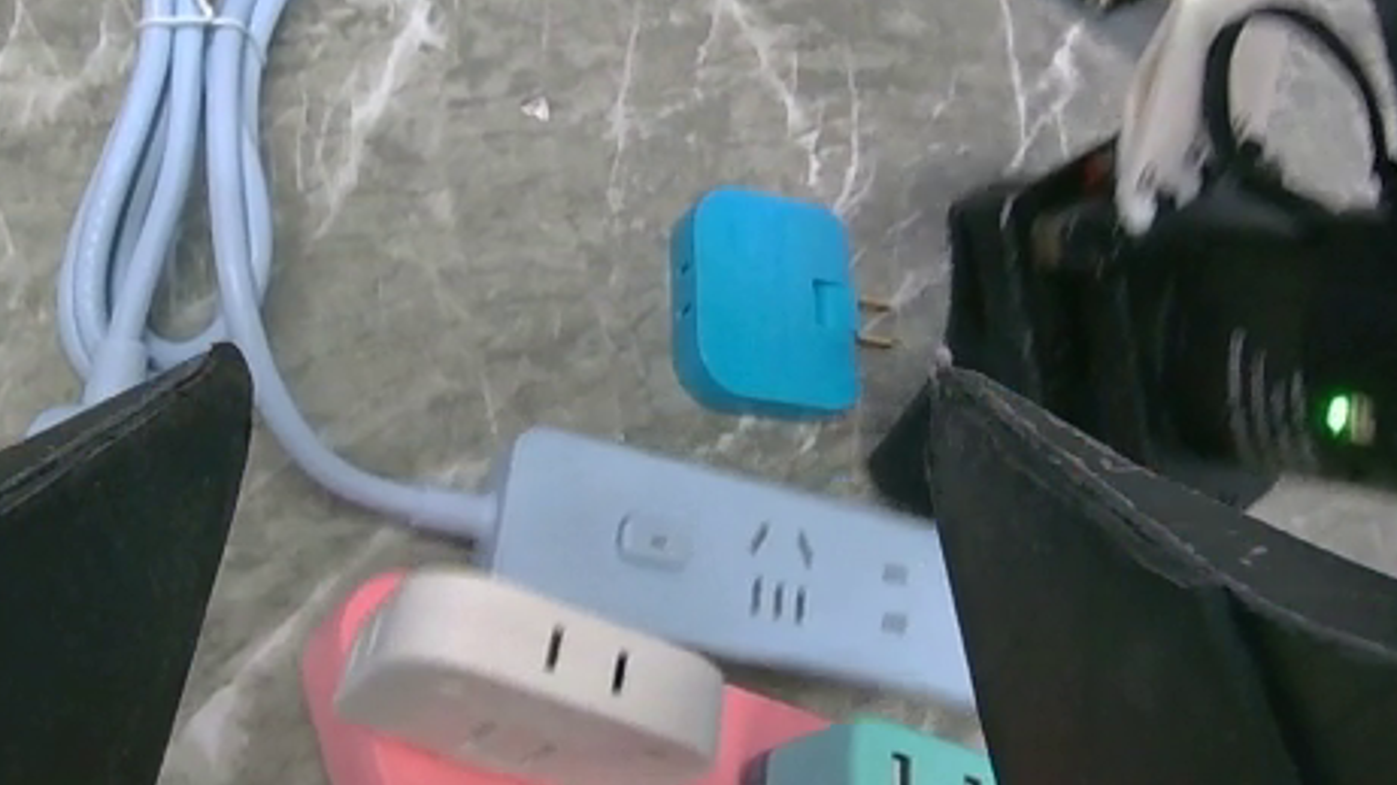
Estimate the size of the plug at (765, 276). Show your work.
True size ≈ 6.6 cm
Edges: (761, 412), (769, 194)
Size in the image = √((769 - 761)² + (412 - 194)²) = 218 px
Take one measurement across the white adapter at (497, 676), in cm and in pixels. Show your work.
True size ≈ 6.7 cm
Edges: (364, 630), (713, 752)
Size in the image = √((713 - 364)² + (752 - 630)²) = 370 px
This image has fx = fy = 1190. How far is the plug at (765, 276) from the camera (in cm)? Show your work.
Distance from the camera = focal length × true size / size in the image = 1190 × 6.6 / 218 = 36.0 cm
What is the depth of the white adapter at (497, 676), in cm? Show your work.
Distance from the camera = focal length × true size / size in the image = 1190 × 6.7 / 370 = 21.5 cm
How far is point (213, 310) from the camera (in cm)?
28.6
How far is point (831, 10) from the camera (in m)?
0.424
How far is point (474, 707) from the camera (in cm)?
21.3
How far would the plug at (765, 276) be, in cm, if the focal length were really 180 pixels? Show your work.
Distance from the camera = focal length × true size / size in the image = 180 × 6.6 / 218 = 5.4 cm
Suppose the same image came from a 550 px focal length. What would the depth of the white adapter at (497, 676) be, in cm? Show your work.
Distance from the camera = focal length × true size / size in the image = 550 × 6.7 / 370 = 10.0 cm
